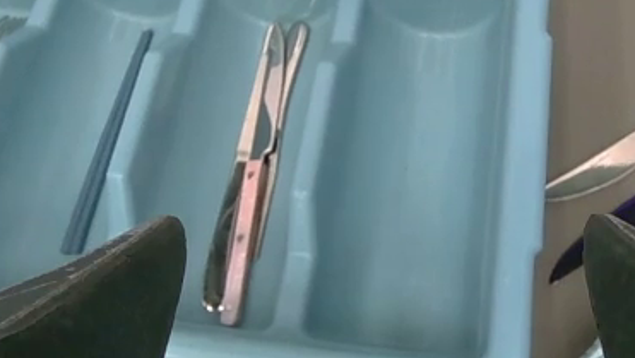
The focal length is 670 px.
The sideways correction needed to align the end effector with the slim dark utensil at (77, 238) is 22.7 centimeters to the left.
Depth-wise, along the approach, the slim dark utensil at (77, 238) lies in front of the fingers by 17.3 centimeters.
